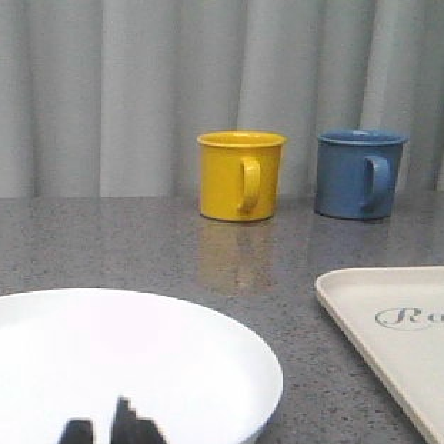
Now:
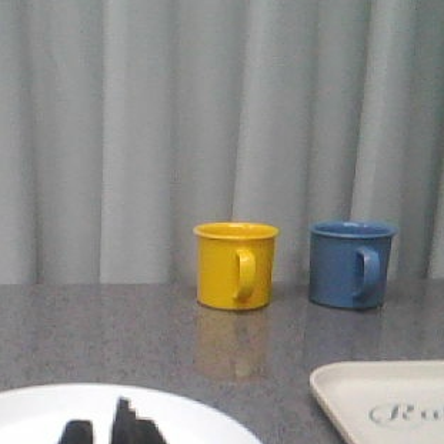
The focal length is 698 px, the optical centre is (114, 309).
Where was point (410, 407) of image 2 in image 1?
[417, 311]
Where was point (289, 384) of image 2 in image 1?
[293, 290]
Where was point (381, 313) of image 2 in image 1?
[389, 223]
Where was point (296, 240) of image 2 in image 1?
[302, 151]
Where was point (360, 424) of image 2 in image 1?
[366, 326]
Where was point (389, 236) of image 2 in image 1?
[400, 143]
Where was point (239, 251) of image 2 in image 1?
[244, 160]
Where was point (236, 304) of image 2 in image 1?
[240, 215]
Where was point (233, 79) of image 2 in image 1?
out of view
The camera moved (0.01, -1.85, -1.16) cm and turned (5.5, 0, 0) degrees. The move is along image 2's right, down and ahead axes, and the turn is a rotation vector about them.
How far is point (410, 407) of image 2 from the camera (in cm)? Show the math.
Same point in image 1: (417, 311)
Lens distortion: small
With the camera's turn undone = (417, 311) rotated by (-5.5, 0, 0) degrees = (418, 378)
Disparity in y = 378 − 407 = -29 px
Pixels from centre = 378 − 309 = 69 px
Depth = (focal length × move down − pixels from centre × move ahead) / disparity = (698 × (-1.85) − 69 × (-1.16)) / (-29) = (-1291.3 − (-80.04)) / (-29) = -1211.26 / (-29) = 41.8 cm
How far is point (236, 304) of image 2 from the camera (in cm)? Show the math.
Same point in image 1: (240, 215)
Lens distortion: small
With the camera's turn undone = (240, 215) rotated by (-5.5, 0, 0) degrees = (239, 283)
Disparity in y = 283 − 304 = -21 px
Pixels from centre = 283 − 309 = -26 px
Depth = (focal length × move down − pixels from centre × move ahead) / disparity = (698 × (-1.85) − (-26) × (-1.16)) / (-21) = (-1291.3 − 30.16) / (-21) = -1321.46 / (-21) = 62.9 cm
